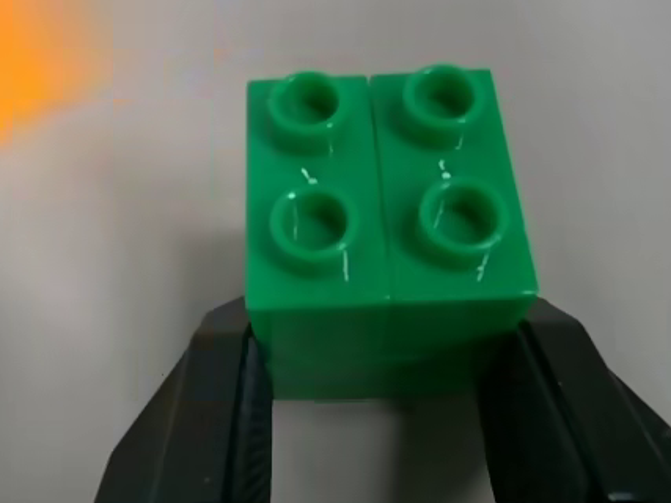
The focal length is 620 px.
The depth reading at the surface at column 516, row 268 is 7.2 centimetres.
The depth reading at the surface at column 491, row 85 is 8.5 centimetres.
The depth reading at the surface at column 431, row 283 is 7.1 centimetres.
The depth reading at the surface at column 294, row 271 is 7.2 centimetres.
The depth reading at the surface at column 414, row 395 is 9.1 centimetres.
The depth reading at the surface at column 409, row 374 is 9.1 centimetres.
